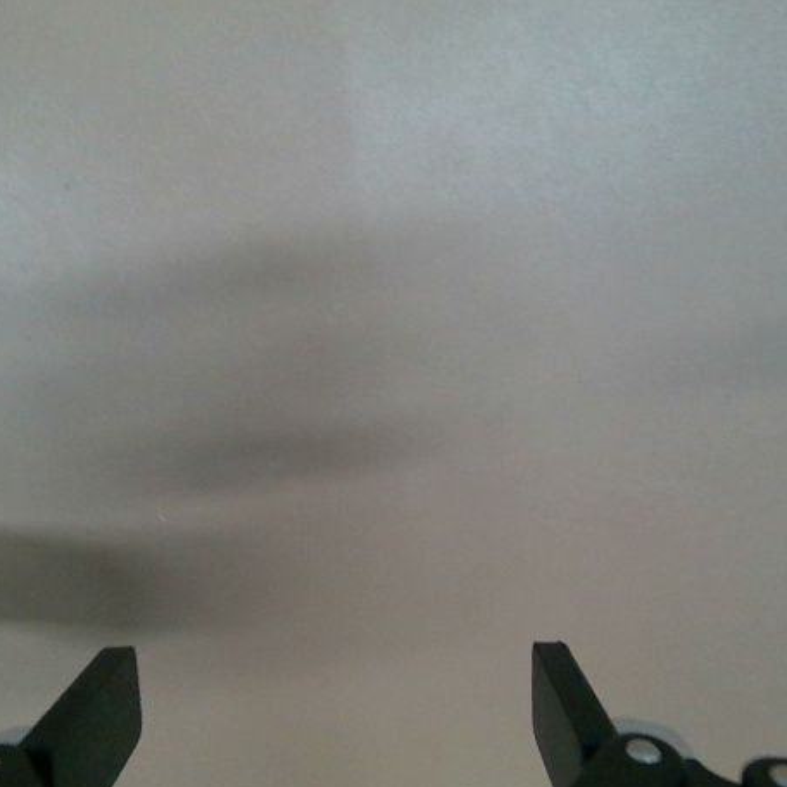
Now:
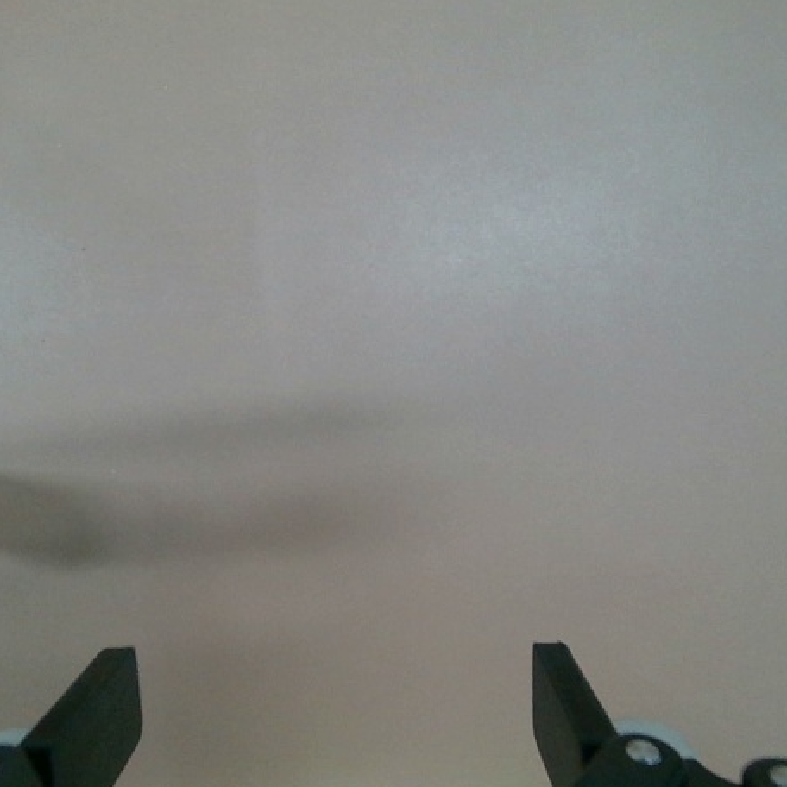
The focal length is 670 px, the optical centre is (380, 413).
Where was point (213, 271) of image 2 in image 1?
[282, 207]
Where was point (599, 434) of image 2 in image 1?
out of view
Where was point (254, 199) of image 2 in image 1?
[343, 74]
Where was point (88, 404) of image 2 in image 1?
[112, 427]
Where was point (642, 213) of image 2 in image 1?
out of view
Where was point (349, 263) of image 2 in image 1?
[509, 175]
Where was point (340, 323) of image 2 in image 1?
[496, 277]
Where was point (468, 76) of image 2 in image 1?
out of view
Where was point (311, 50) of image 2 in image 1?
out of view
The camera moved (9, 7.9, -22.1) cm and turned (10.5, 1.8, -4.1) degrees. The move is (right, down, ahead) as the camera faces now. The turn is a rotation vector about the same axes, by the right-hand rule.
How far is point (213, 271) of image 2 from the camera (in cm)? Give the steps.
In image 1: (282, 207)
Lens distortion: small
Without the rotation = (282, 207) rotated by (-10.5, -1.8, 4.1) degrees = (275, 328)
Shift in x = 275 − 213 = 62 px
Pixels from centre = 275 − 380 = -105 px
Depth = (focal length × move right − pixels from centre × move ahead) / shift = (670 × 9 − (-105) × (-22.1)) / 62 = (6030 − 2320.5) / 62 = 3709.5 / 62 = 59.8 cm
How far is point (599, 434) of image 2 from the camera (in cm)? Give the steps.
In image 1: out of view, so can't triangulate
Depth ≈ 60.6 cm
